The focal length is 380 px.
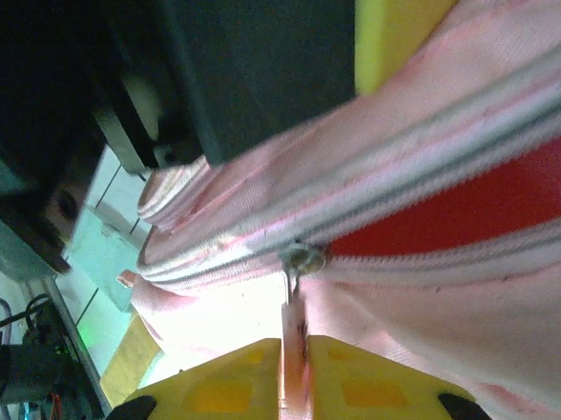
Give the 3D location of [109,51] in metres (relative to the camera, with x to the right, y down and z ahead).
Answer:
(-0.032, -0.029, 0.070)

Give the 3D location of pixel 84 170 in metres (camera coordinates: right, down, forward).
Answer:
(-0.040, -0.008, 0.077)

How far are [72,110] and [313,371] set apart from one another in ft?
0.216

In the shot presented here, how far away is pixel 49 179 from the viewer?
6.3cm

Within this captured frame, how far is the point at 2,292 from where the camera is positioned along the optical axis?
611 mm

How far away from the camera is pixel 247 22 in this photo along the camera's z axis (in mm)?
62

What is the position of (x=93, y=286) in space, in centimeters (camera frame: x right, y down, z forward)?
(-23.3, 9.5, 46.7)

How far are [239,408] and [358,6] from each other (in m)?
0.074

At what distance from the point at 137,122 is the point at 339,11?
0.047 m

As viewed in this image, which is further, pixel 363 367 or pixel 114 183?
pixel 114 183

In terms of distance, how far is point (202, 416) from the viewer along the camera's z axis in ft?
0.190

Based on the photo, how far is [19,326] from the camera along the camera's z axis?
51.3 cm

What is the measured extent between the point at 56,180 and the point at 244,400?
0.169ft

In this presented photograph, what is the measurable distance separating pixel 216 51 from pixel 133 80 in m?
0.021

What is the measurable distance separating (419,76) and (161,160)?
0.060m

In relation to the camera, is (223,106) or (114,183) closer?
(223,106)

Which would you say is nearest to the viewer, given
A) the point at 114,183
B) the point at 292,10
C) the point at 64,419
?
the point at 292,10

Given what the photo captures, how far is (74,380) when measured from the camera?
0.422 meters

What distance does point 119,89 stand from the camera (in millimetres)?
75

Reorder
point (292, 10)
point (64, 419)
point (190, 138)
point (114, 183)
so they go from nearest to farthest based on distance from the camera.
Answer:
point (292, 10) < point (190, 138) < point (64, 419) < point (114, 183)

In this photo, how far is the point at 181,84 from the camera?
0.072 metres

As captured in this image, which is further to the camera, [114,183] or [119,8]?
[114,183]

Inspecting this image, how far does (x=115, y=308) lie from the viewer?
429 millimetres
